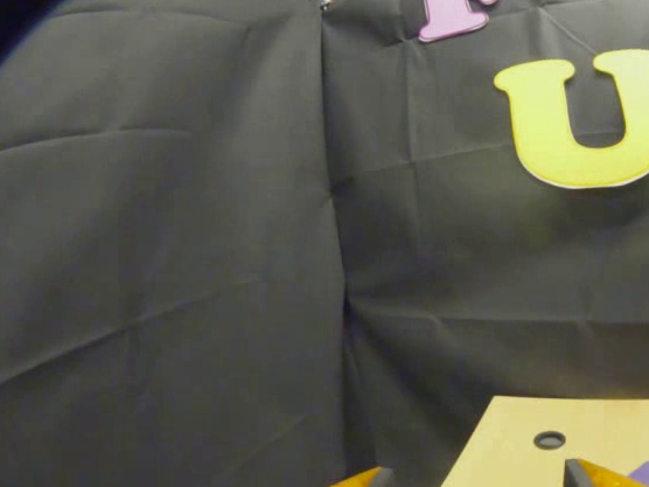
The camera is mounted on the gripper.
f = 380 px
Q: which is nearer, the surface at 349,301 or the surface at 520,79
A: The surface at 520,79
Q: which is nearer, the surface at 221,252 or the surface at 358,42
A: The surface at 221,252
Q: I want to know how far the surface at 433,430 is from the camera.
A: 84.9 cm
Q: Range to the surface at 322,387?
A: 93.4 cm
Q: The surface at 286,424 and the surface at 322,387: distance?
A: 16.6 cm
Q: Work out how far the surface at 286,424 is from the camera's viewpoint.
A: 81.3 cm
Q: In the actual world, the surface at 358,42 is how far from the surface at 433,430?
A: 129.7 cm
